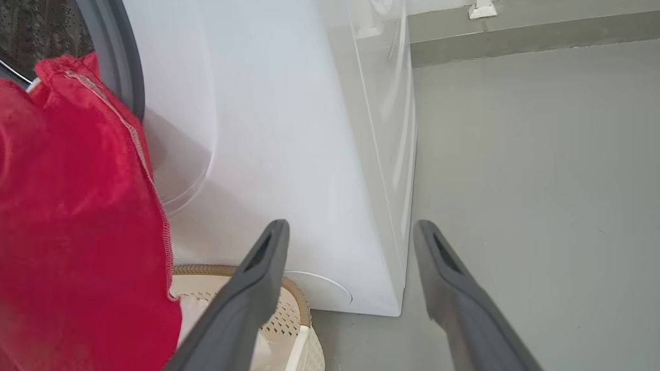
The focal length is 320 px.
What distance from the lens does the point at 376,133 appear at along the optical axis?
0.872 feet

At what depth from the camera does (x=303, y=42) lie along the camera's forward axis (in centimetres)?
16.2

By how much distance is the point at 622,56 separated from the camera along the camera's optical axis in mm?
679

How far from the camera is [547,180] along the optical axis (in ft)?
1.663

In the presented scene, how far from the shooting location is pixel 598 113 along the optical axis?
0.578 metres

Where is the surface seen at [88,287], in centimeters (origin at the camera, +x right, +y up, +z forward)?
(-17.8, -7.6, 23.4)

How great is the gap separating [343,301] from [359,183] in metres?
0.216

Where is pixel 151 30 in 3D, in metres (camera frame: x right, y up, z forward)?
(-0.114, 0.099, 0.199)

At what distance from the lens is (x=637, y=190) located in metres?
0.448

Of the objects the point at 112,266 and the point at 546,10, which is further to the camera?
the point at 546,10

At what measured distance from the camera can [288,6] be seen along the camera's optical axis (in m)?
0.151

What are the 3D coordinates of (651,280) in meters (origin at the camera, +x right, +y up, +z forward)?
(0.395, -0.117, 0.360)

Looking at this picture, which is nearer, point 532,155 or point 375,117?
point 375,117

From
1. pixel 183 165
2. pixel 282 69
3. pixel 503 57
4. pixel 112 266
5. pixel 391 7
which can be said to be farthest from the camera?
pixel 503 57

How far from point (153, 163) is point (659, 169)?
2.318 ft

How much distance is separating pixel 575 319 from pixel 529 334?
0.187 feet

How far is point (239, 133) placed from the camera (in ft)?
0.728

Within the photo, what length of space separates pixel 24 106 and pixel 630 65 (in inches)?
39.68

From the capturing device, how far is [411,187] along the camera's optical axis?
535 millimetres

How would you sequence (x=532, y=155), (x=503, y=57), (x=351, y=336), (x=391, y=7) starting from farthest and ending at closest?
(x=503, y=57) → (x=532, y=155) → (x=351, y=336) → (x=391, y=7)

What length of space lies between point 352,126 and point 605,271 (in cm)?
41.2

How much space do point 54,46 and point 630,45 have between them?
1.175m

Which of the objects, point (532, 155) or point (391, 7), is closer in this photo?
point (391, 7)
